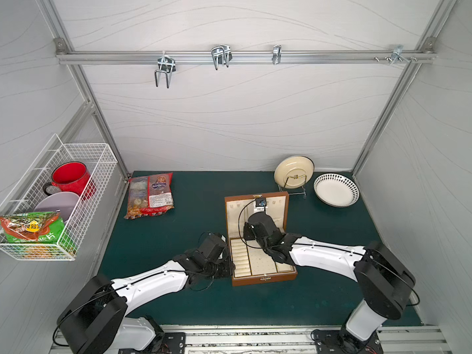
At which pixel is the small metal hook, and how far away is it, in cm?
(276, 55), 80.2 cm
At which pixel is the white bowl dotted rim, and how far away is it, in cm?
(335, 189), 115.7 cm
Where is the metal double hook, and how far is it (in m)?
(166, 64), 0.798 m
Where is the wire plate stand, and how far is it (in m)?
(281, 189), 1.117 m
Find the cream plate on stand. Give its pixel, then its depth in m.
(296, 172), 1.037 m
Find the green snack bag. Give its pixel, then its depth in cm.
(43, 227), 54.4 cm
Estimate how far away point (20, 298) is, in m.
0.64
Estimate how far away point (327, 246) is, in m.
0.57
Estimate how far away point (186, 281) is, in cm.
59.7
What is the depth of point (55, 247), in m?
0.54
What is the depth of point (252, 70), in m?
0.89
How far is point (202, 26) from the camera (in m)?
0.78
